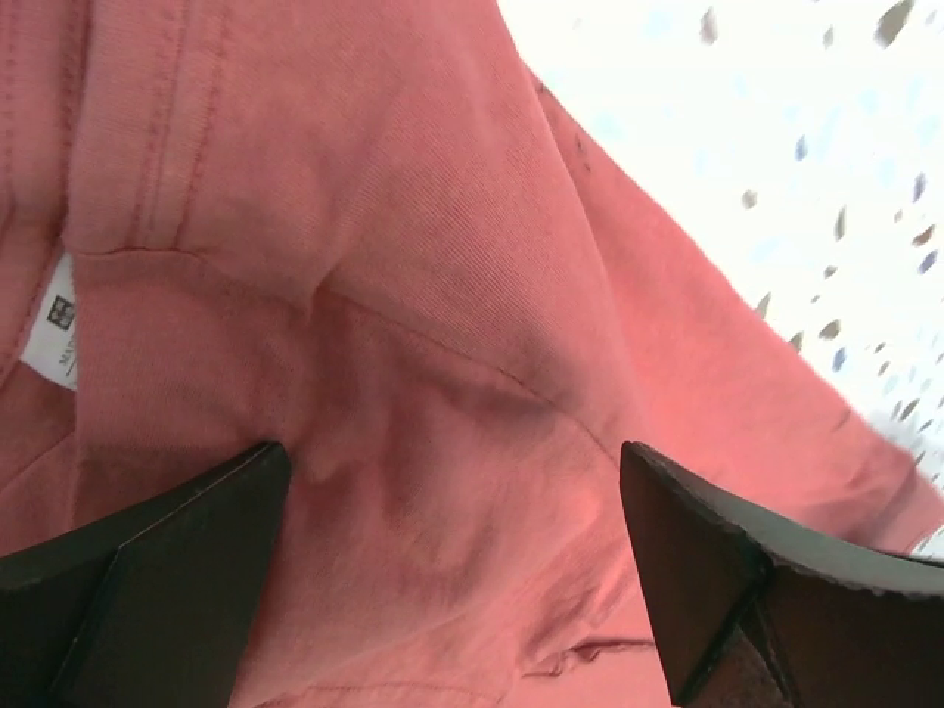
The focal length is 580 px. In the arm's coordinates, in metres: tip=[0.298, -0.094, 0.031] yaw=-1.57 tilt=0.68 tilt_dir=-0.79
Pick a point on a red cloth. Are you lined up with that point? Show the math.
Red cloth: at (351, 247)
Where the gripper would land if it went straight down: (436, 440)
Gap right in the image ≈ -0.018 m
Gap up in the image ≈ 0.052 m
Image right, in the arm's axes = (cos(yaw), sin(yaw)) = (cos(-1.57), sin(-1.57)) = (0.001, -1.000)
Image up, in the arm's axes = (-sin(yaw), cos(yaw)) = (1.000, 0.001)
Move = gap right × image right + gap up × image up = -0.018 × (0.001, -1.000) + 0.052 × (1.000, 0.001) = (0.052, 0.018) m
Target = tip + move = (0.298, -0.094) + (0.052, 0.018) = (0.350, -0.076) m
Length of the move = √(0.052² + 0.018²) = 0.055 m
Lined up (within 0.02 m)? 0.055 ≥ 0.02, so no
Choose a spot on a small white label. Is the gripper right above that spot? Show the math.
Small white label: at (50, 345)
Where the gripper would land if it went straight down: (436, 440)
Gap right in the image ≈ -0.079 m
Gap up in the image ≈ 0.036 m
Image right, in the arm's axes = (cos(yaw), sin(yaw)) = (cos(-1.57), sin(-1.57)) = (0.001, -1.000)
Image up, in the arm's axes = (-sin(yaw), cos(yaw)) = (1.000, 0.001)
Move = gap right × image right + gap up × image up = -0.079 × (0.001, -1.000) + 0.036 × (1.000, 0.001) = (0.036, 0.079) m
Target = tip + move = (0.298, -0.094) + (0.036, 0.079) = (0.334, -0.015) m
Length of the move = √(0.036² + 0.079²) = 0.087 m
Lined up (within 0.02 m)? 0.087 ≥ 0.02, so no
